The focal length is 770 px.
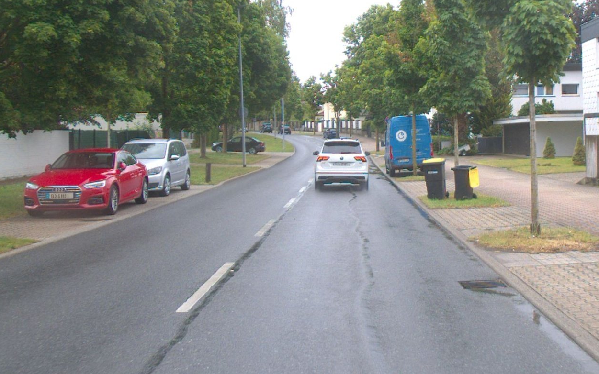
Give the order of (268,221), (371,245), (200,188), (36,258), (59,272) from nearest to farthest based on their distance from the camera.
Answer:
(59,272) < (36,258) < (371,245) < (268,221) < (200,188)

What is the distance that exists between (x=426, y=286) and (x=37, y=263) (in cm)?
519

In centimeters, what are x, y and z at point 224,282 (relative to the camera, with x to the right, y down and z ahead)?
(-81, 99, 859)

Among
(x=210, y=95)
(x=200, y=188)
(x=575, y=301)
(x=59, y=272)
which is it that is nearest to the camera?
(x=575, y=301)

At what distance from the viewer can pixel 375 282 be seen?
28.7ft

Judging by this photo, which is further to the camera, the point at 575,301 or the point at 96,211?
the point at 96,211

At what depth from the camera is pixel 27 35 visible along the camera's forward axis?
16.4 metres

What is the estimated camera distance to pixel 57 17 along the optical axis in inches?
670

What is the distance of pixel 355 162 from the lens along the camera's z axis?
81.5 ft

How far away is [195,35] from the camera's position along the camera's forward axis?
4466cm

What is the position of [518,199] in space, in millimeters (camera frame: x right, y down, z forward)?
(5662, 310, 19622)

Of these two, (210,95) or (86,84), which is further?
(210,95)

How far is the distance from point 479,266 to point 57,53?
11699mm

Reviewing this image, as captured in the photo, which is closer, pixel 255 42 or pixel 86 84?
pixel 86 84

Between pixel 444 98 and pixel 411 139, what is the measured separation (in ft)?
44.6

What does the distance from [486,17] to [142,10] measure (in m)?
9.58

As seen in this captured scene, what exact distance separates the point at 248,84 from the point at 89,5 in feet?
110

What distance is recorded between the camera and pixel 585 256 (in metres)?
9.99

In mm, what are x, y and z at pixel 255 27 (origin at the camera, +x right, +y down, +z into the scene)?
(-2814, -9839, 49990)

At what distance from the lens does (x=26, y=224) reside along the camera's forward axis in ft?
52.2

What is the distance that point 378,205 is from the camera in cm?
2015

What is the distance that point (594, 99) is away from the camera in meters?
40.2

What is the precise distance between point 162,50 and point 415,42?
15234mm
